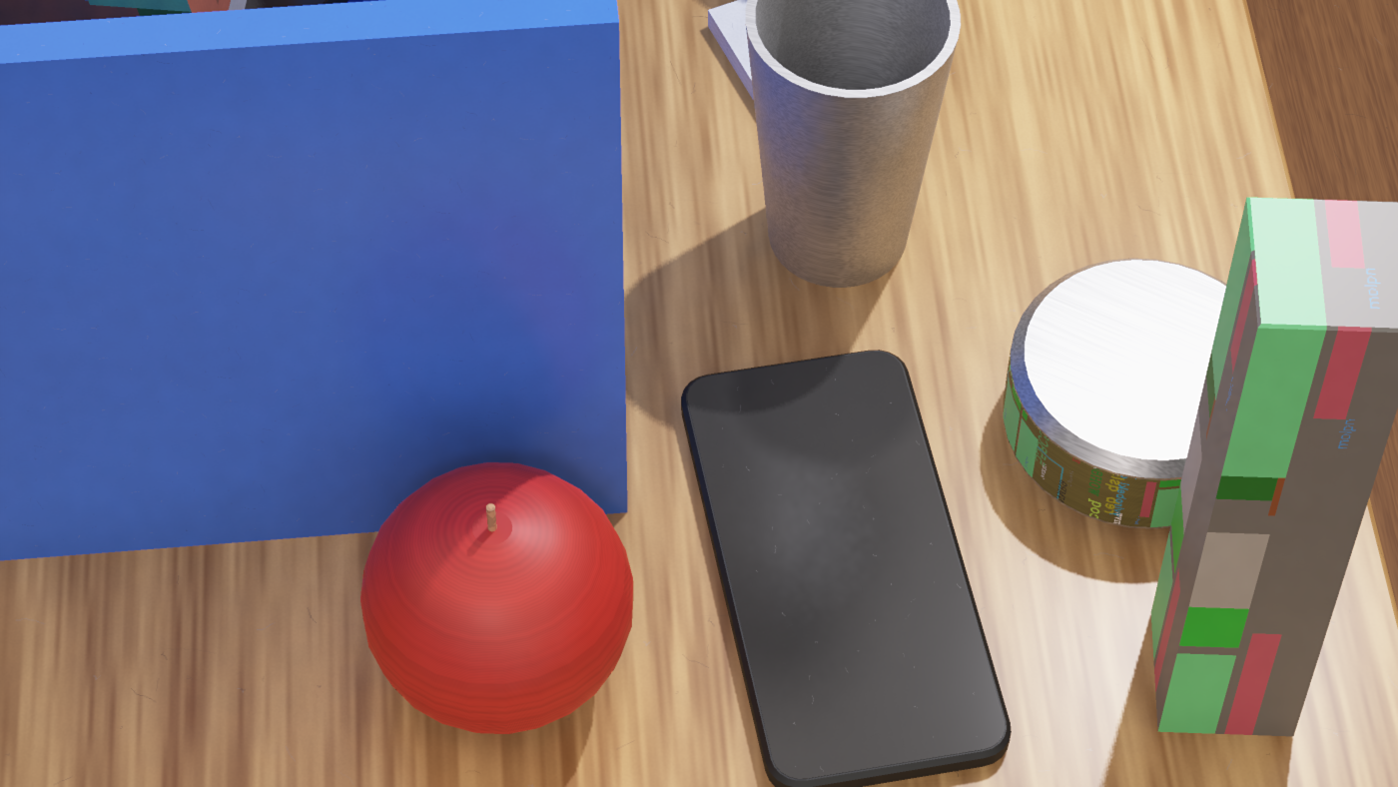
Length of the straight line joining the can at (1111, 386) and the spot at (880, 393)?
A: 4 centimeters
B: 8 centimeters
B
How far away does the phone at (842, 573) sit from the point where this was shot?
A: 156 centimeters
B: 95 centimeters
C: 255 centimeters
B
What's the camera's distance to the spot at (382, 473)?
A: 45 centimeters
B: 94 centimeters
B
I want to know how far the box at (1277, 463) is from the cup at (842, 138).
A: 20 centimeters
B: 33 centimeters
C: 12 centimeters
D: 56 centimeters
A
Depth estimate for the box at (1277, 463), please.
A: 82 centimeters
B: 161 centimeters
C: 41 centimeters
A
What distance is the cup at (842, 138) from the camera at?
A: 25 centimeters
B: 96 centimeters
C: 186 centimeters
D: 49 centimeters
B
Which is nearer to us in this shot, the spot at (1348, 48) or the can at (1111, 386)?
A: the spot at (1348, 48)
B: the can at (1111, 386)
B
So how far away from us is the spot at (931, 106) in this picture?
A: 96 centimeters
B: 147 centimeters
C: 63 centimeters
A
